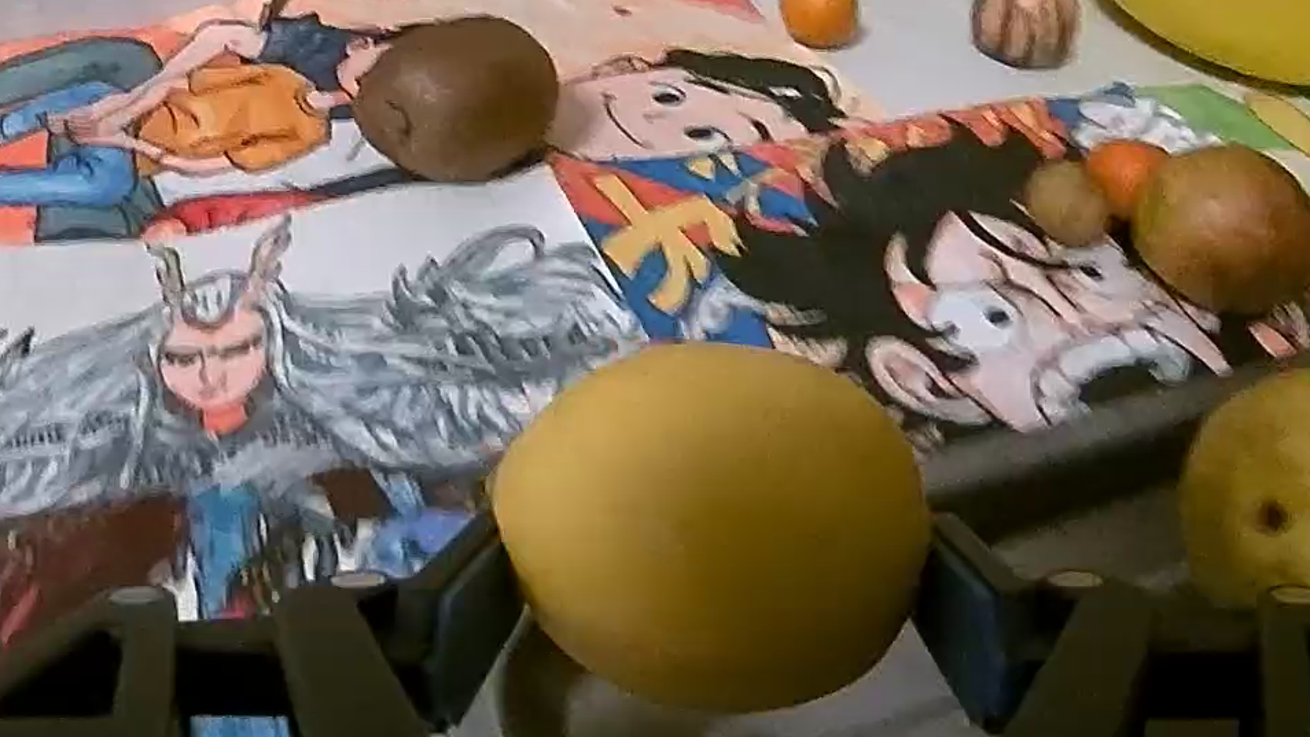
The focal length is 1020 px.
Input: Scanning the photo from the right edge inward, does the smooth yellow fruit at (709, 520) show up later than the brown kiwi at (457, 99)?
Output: No
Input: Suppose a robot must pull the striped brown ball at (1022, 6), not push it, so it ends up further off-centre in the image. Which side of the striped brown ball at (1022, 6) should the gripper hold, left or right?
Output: Right
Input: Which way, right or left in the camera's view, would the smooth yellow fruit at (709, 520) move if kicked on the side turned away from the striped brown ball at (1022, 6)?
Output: Right
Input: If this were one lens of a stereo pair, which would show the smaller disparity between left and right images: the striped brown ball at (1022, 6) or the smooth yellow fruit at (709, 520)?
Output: The striped brown ball
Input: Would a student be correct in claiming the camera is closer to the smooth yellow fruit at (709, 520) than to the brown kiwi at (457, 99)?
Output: Yes
